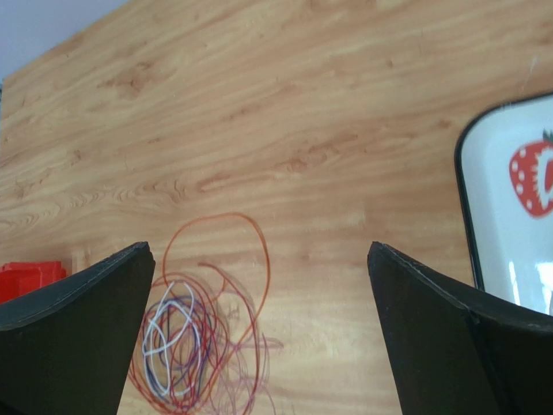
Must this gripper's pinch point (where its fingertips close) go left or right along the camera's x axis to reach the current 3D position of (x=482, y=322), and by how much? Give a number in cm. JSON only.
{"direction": "right", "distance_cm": 4.7}

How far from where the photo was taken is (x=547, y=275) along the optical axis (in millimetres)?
290

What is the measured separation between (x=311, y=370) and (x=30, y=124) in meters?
0.692

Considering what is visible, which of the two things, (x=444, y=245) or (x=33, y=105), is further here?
(x=33, y=105)

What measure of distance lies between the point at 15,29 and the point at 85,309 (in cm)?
77.4

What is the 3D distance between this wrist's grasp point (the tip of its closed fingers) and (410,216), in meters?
0.236

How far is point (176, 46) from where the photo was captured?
1.727 ft

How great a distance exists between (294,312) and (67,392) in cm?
32.0

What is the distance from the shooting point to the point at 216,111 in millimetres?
474

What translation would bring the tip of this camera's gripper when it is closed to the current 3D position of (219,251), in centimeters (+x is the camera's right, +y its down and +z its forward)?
(-6.1, 3.5, 29.5)

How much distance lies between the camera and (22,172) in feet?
2.268

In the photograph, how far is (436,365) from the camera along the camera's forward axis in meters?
0.091

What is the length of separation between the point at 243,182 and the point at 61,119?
1.391 ft

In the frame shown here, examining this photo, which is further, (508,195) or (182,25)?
(182,25)

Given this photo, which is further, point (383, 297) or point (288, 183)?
point (288, 183)

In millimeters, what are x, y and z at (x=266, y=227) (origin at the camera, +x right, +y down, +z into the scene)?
(-12, 22, 417)

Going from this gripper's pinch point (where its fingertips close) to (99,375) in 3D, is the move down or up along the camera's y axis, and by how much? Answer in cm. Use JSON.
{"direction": "down", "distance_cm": 2.9}

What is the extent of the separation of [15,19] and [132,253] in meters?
0.723

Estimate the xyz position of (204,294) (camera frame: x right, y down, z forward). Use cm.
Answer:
(-8.8, 10.6, 44.7)

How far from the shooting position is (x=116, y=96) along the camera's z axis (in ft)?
1.905

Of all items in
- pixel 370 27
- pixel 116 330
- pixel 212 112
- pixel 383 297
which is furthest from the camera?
pixel 212 112

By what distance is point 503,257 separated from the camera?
302 millimetres

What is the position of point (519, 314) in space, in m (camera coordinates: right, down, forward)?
(0.050, 0.022, 0.078)

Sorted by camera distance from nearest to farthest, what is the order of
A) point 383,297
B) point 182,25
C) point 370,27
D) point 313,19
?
point 383,297
point 370,27
point 313,19
point 182,25

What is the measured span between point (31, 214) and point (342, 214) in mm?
584

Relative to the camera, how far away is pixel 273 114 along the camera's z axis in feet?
1.418

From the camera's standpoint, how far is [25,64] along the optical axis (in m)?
0.744
